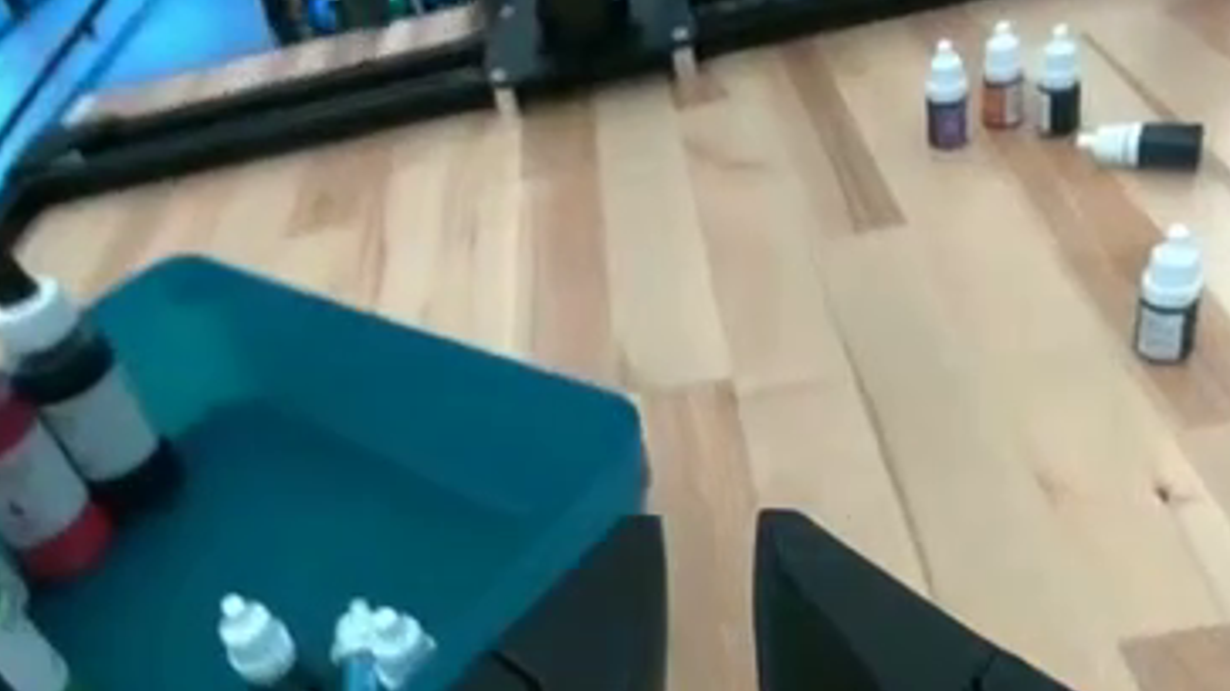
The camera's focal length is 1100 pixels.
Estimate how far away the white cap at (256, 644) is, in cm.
31.2
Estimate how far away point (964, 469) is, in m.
0.36
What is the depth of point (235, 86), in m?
0.77
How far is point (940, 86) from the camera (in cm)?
50.5
